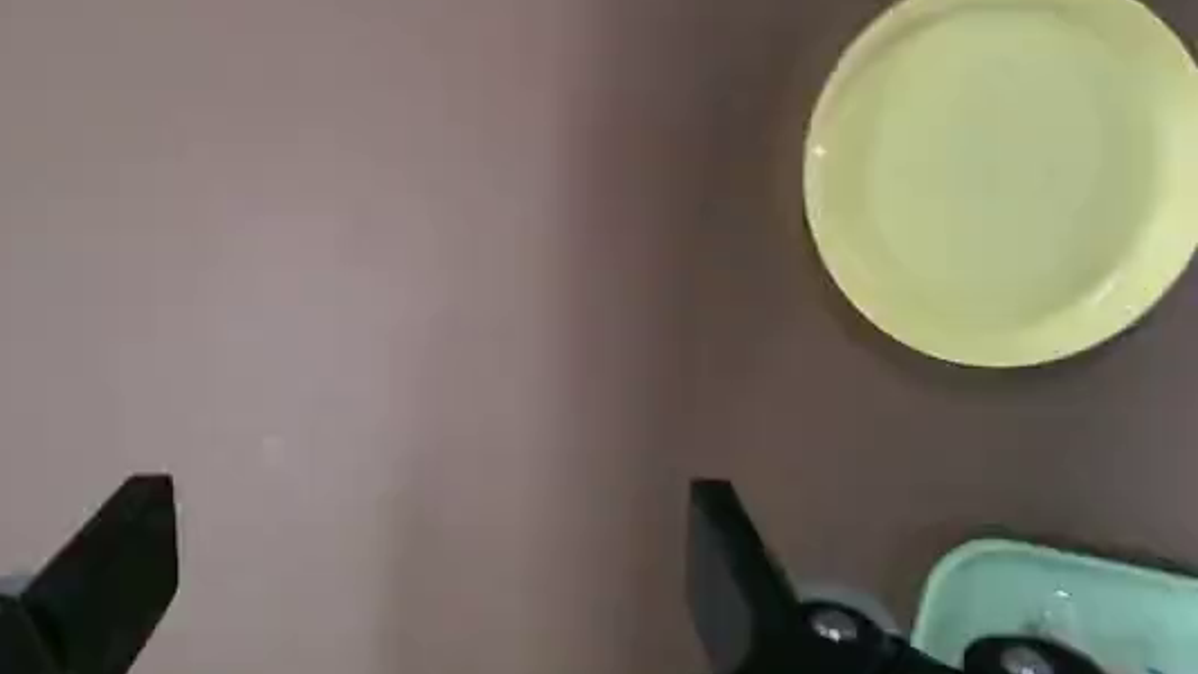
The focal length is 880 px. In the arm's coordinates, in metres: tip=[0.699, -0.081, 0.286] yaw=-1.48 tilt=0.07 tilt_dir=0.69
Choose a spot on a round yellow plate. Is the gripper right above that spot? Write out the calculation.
Round yellow plate: pixel (1001, 151)
Where the gripper would land: (498, 271)
Gap right in the image ≈ 0.243 m
Gap up in the image ≈ 0.059 m
Image right, in the arm's axes = (cos(yaw), sin(yaw)) = (cos(-1.48), sin(-1.48)) = (0.091, -0.996)
Image up, in the arm's axes = (-sin(yaw), cos(yaw)) = (0.996, 0.091)
Move = gap right * image right + gap up * image up = 0.243 * (0.091, -0.996) + 0.059 * (0.996, 0.091) = (0.081, -0.237) m
New position = tip + move = (0.699, -0.081) + (0.081, -0.237) = (0.780, -0.318) m
Distance to move = sqrt(0.081^2 + (-0.237)^2) = 0.250 m
Lined up (within 0.02 m)? 0.250 >= 0.02, so no
